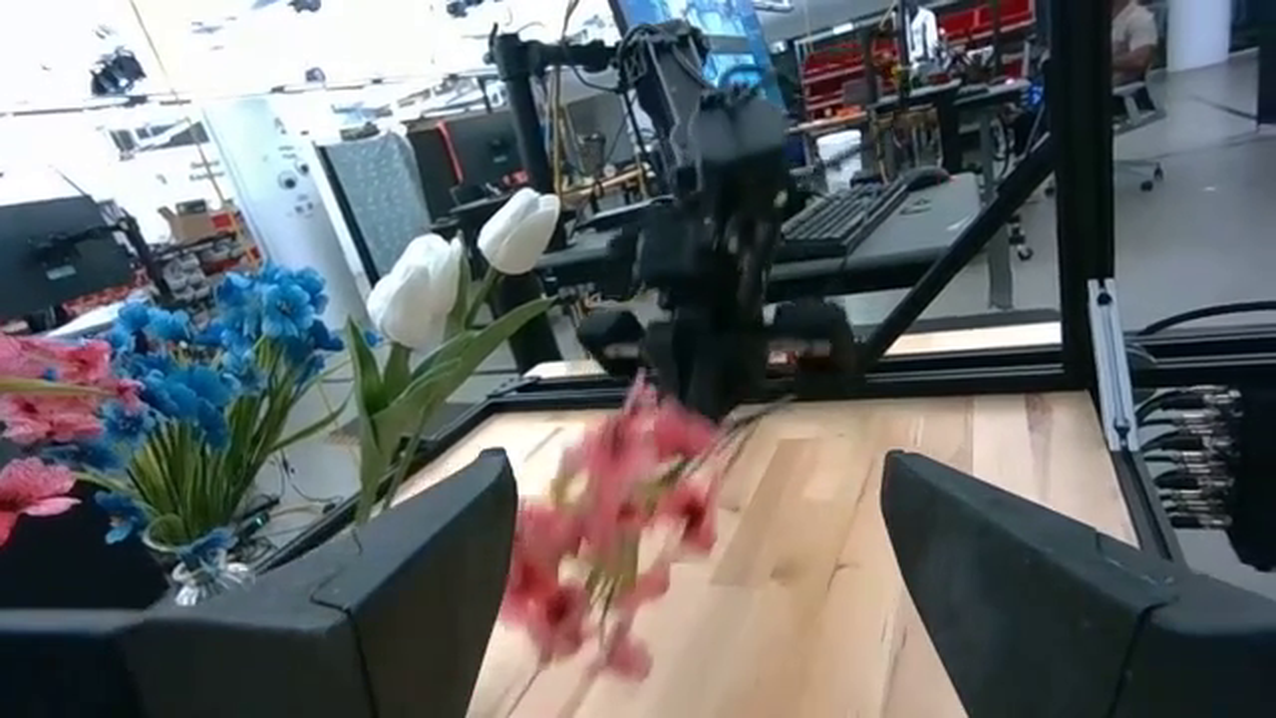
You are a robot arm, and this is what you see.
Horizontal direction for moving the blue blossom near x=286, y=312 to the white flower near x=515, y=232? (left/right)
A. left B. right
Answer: B. right
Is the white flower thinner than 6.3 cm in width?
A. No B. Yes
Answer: B. Yes
